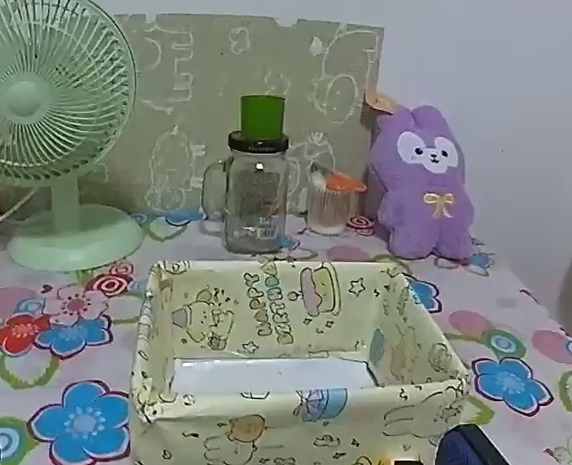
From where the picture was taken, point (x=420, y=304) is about 363 millimetres away.
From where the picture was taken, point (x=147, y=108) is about 690 millimetres away.
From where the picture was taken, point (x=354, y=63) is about 709 millimetres away.
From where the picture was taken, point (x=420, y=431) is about 291 millimetres away.
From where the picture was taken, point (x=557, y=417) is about 396 millimetres away.
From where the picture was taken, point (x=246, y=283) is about 398 millimetres away.
